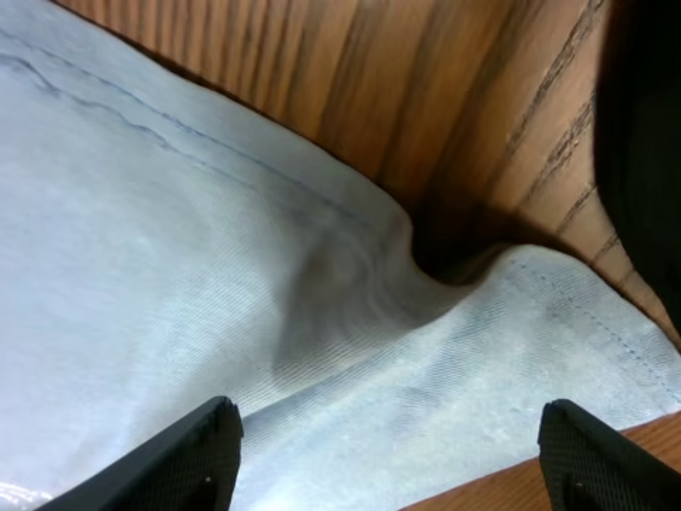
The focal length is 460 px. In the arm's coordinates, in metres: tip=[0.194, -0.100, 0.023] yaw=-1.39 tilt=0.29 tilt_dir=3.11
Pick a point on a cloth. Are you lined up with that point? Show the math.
Cloth: pixel (176, 267)
Spot straight below the gripper: (395, 320)
Offset right in the image ≈ -0.057 m
Offset up in the image ≈ 0.009 m
Image right, in the arm's axes = (cos(yaw), sin(yaw)) = (cos(-1.39), sin(-1.39)) = (0.180, -0.984)
Image up, in the arm's axes = (-sin(yaw), cos(yaw)) = (0.984, 0.180)
Move = offset right × image right + offset up × image up = -0.057 × (0.180, -0.984) + 0.009 × (0.984, 0.180) = (-0.001, 0.058) m
Goal = tip + move = (0.194, -0.100) + (-0.001, 0.058) = (0.193, -0.042) m
Distance to move = √((-0.001)² + 0.058²) = 0.058 m
Lined up (within 0.02 m)? 0.058 ≥ 0.02, so no
